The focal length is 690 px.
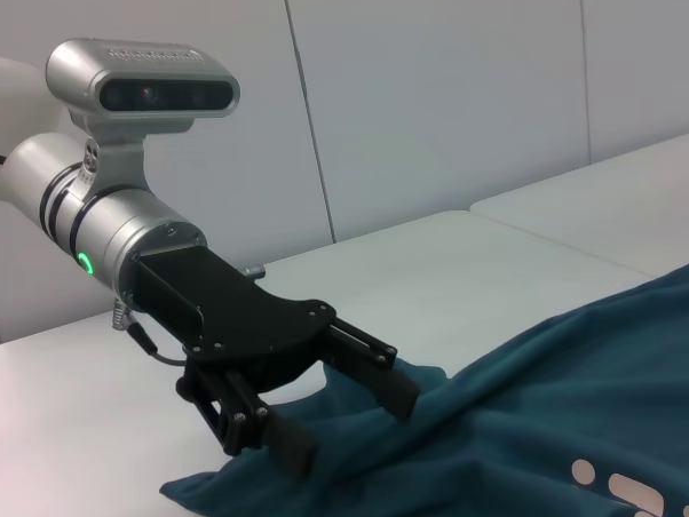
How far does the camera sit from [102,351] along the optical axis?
0.714m

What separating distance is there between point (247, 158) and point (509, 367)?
473 mm

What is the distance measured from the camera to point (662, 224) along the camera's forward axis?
723 mm

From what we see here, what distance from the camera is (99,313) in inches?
33.15

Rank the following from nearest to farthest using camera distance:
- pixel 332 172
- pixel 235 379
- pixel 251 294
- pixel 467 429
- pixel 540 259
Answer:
pixel 235 379 → pixel 251 294 → pixel 467 429 → pixel 540 259 → pixel 332 172

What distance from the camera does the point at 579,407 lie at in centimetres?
44.0

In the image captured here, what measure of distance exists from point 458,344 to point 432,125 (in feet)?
1.364

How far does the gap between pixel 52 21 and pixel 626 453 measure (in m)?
0.676

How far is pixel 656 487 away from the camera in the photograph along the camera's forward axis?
0.350m

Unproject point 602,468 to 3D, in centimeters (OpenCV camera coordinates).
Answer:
(14.0, 11.4, 37.8)

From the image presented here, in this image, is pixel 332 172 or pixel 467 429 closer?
pixel 467 429

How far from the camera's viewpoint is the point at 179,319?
363 mm

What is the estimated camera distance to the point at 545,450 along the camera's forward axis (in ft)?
1.324

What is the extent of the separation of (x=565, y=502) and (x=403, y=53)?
0.644m

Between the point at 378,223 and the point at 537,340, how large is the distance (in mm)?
442

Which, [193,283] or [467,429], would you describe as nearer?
[193,283]

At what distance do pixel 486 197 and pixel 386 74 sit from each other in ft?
0.749

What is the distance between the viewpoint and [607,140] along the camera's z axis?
1001 millimetres

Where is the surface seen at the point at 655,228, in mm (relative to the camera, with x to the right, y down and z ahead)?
(321, -31, 720)

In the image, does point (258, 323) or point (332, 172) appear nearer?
point (258, 323)

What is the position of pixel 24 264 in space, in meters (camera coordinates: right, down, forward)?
(-0.365, 0.007, 0.801)

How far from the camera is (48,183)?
0.421m

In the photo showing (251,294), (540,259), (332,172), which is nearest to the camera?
(251,294)
